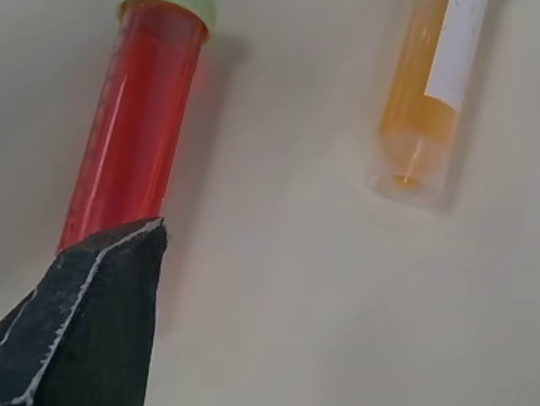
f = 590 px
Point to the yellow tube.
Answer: x=436, y=63
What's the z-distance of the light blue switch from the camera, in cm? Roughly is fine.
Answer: No light blue switch in this image
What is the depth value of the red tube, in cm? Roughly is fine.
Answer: Approx. 20 cm
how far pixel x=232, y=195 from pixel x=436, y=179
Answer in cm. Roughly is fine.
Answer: Approx. 8 cm
